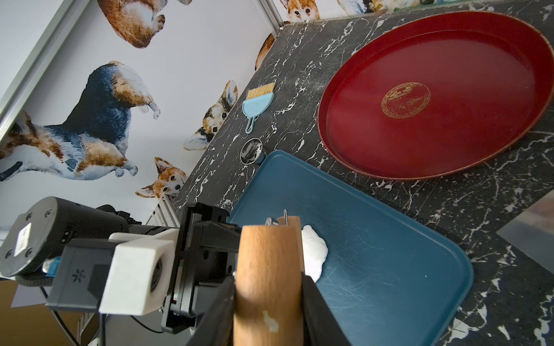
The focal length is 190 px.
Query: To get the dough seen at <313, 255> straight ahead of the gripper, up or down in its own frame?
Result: down
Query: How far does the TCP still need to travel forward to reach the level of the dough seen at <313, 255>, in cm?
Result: 17.6 cm
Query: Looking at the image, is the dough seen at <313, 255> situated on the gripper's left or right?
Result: right
